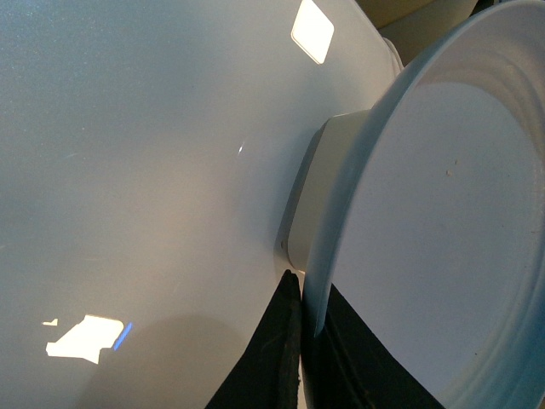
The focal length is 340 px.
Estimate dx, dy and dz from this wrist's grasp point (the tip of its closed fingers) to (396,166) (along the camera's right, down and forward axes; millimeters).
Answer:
(37, -37, 24)

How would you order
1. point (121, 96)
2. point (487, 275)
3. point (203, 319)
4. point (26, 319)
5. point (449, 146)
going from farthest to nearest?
point (203, 319), point (121, 96), point (26, 319), point (487, 275), point (449, 146)

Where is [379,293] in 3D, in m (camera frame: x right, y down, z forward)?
(0.042, 0.033, 0.131)

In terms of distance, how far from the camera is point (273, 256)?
0.47 meters

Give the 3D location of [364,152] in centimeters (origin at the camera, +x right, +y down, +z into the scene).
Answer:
(2.3, -1.4, 8.6)

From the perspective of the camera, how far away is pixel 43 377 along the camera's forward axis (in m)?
0.30

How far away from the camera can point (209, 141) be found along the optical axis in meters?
0.41

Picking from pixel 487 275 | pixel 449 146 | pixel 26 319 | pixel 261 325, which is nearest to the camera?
pixel 261 325

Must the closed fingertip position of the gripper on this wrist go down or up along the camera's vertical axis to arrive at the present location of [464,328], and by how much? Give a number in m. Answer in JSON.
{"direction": "down", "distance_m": 0.040}

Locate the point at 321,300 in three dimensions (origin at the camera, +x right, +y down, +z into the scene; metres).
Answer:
(0.012, 0.022, 0.082)

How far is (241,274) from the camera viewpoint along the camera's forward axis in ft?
1.43

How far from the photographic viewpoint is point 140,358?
355 millimetres

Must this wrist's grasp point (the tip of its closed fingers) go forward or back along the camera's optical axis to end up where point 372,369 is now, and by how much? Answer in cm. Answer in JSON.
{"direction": "back", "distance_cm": 3.7}

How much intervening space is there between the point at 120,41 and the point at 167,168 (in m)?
0.13

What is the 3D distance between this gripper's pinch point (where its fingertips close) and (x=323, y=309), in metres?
0.02

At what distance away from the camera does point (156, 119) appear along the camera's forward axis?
36.5 centimetres

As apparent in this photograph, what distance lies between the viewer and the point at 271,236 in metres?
0.47

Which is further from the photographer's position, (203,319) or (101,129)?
(203,319)

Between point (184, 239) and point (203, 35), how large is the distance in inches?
9.50

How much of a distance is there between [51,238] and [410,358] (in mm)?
305

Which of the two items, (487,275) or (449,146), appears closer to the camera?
(449,146)

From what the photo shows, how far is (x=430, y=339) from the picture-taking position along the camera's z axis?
6.21 inches

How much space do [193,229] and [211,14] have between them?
0.847ft

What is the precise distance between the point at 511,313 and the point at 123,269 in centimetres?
32.6

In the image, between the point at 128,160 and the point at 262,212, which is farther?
the point at 262,212

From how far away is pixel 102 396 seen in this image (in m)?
0.33

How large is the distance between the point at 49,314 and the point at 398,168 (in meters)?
0.32
